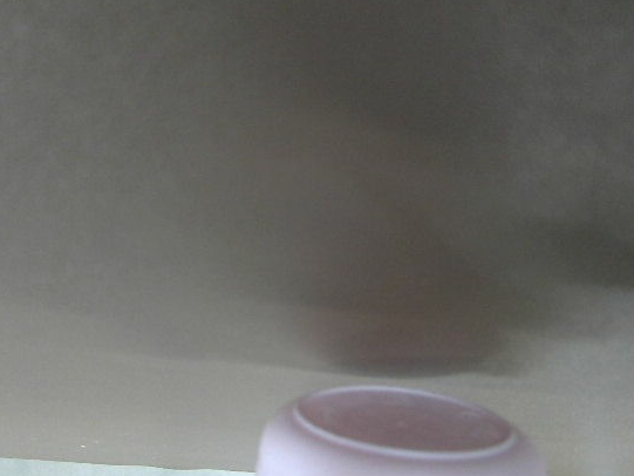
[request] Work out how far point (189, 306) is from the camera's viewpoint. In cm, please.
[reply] 9.1 cm
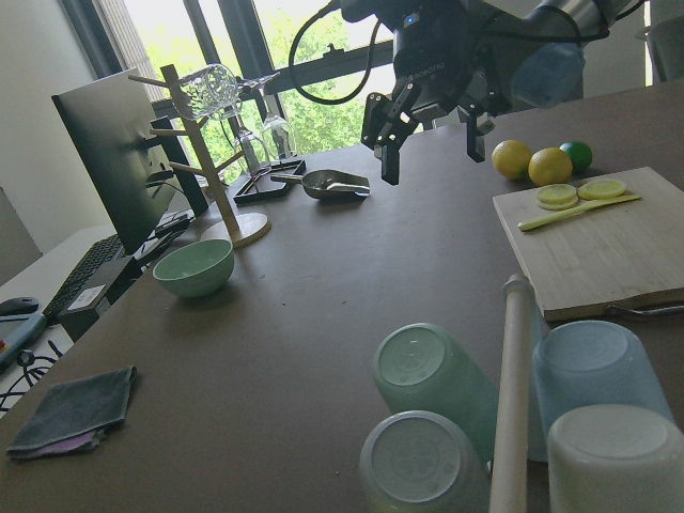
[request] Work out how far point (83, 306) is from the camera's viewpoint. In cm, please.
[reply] 94.3 cm
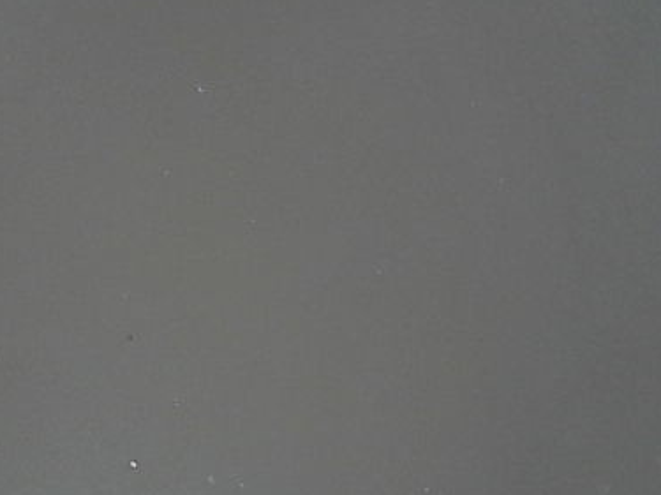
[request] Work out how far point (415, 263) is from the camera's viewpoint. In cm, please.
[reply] 37.9 cm
